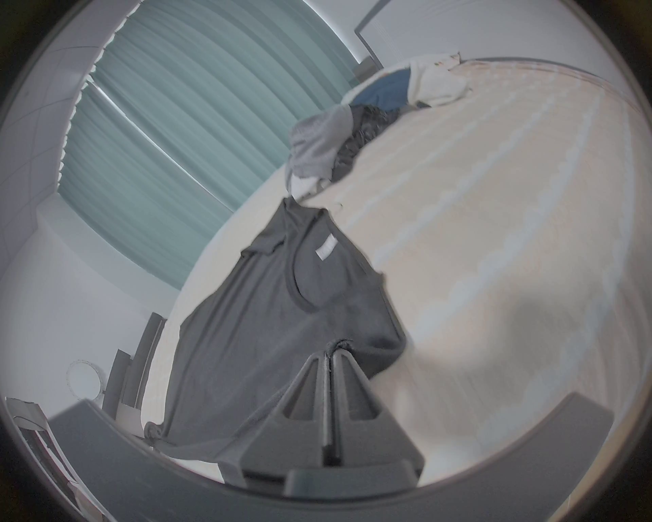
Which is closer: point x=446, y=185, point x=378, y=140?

Point x=446, y=185.

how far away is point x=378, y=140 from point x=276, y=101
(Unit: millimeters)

1346 millimetres.

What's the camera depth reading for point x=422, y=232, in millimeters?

147 millimetres.

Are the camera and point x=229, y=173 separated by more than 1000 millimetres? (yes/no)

Yes.

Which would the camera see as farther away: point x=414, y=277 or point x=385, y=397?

Point x=414, y=277.

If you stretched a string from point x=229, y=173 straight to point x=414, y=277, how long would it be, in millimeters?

1751 millimetres.

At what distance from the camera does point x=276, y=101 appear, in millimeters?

1079 millimetres.

